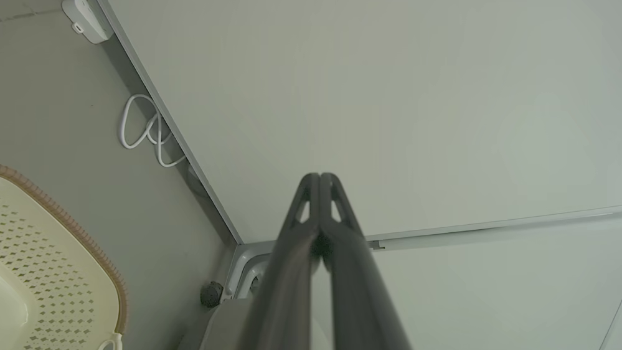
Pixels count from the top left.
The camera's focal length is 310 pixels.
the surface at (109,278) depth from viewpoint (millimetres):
436
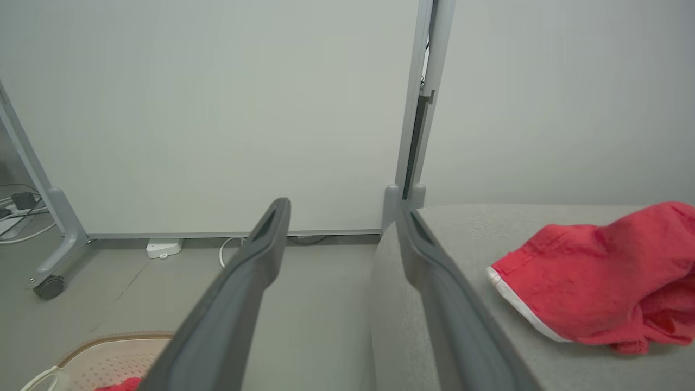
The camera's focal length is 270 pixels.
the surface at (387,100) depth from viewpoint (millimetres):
639
